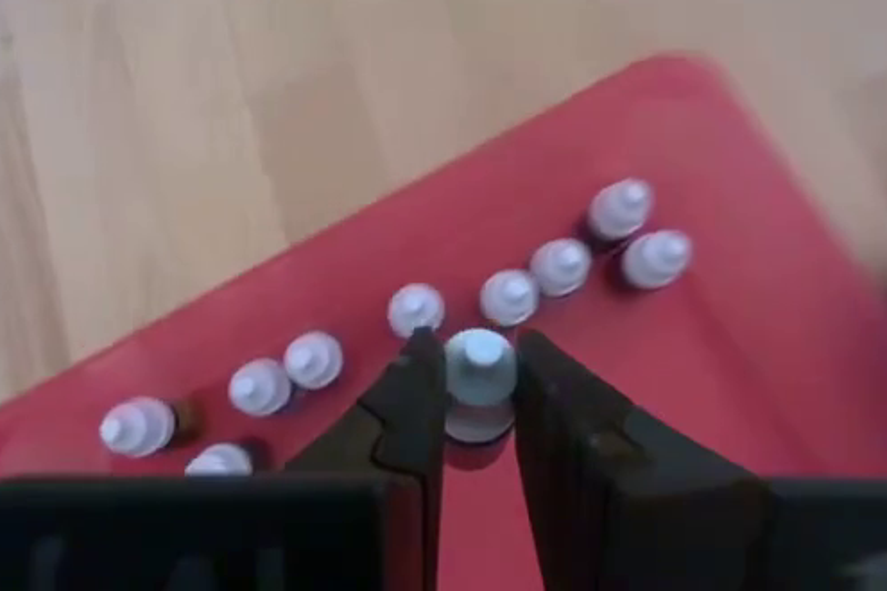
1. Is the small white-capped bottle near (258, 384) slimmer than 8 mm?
No.
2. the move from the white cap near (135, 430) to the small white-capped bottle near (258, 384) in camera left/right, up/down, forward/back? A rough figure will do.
37 mm right, 14 mm up, 2 mm forward.
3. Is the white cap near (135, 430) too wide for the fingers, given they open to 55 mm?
No.
